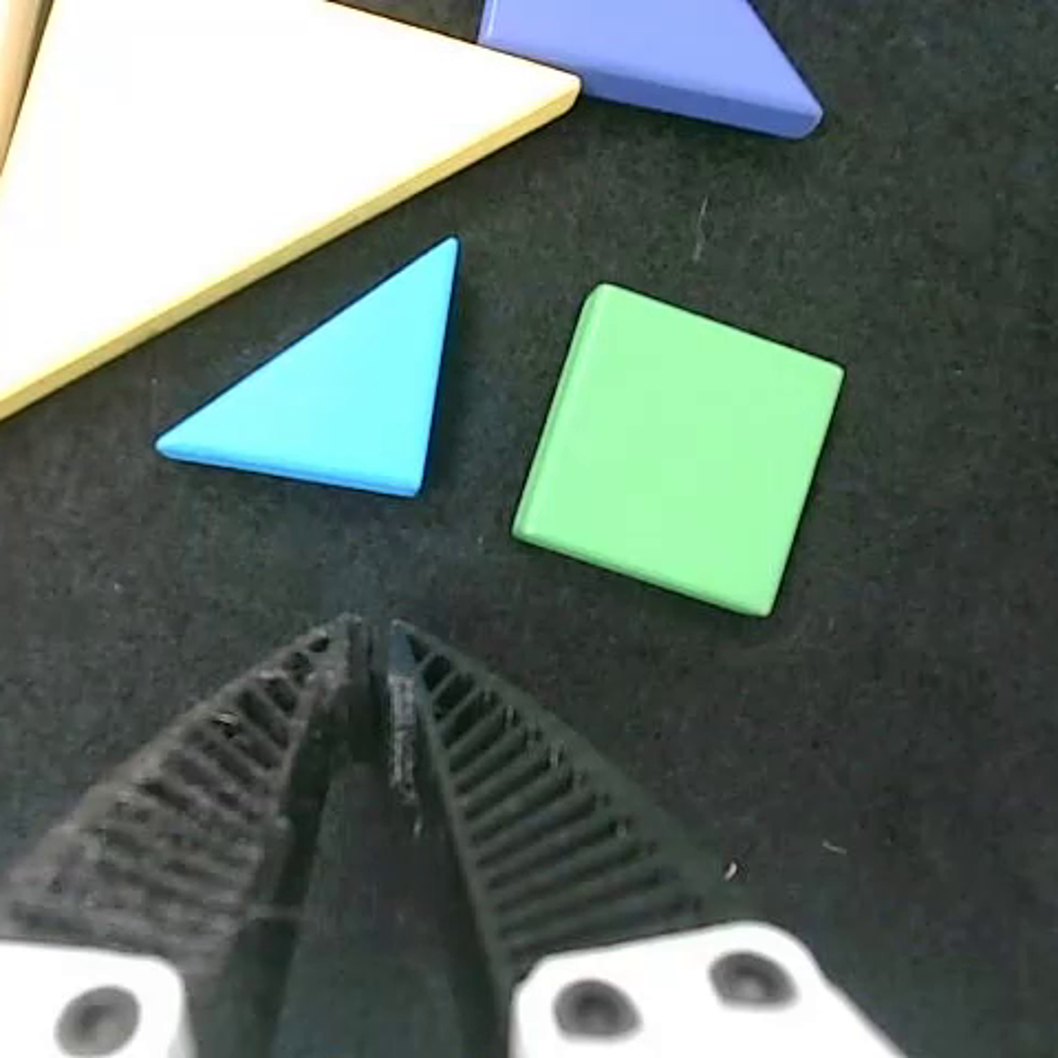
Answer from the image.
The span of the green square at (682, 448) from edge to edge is 3.6 cm.
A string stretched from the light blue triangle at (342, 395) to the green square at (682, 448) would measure 4.5 cm.
